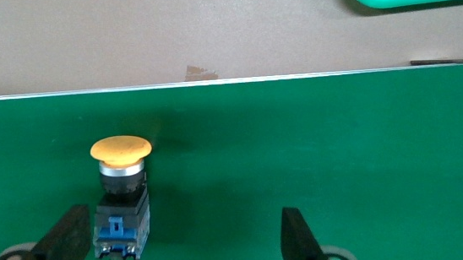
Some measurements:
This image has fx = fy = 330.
**Question:** Robot, how far forward along the gripper's pointing direction is the yellow button at [120, 192] from your fingertips (centimetres)? Roughly is fine.
**Answer:** 4 cm

**Question:** Determine whether the gripper is lined up with the yellow button at [120, 192] to a tolerance of 3 cm. (Y/N)
**Answer:** N

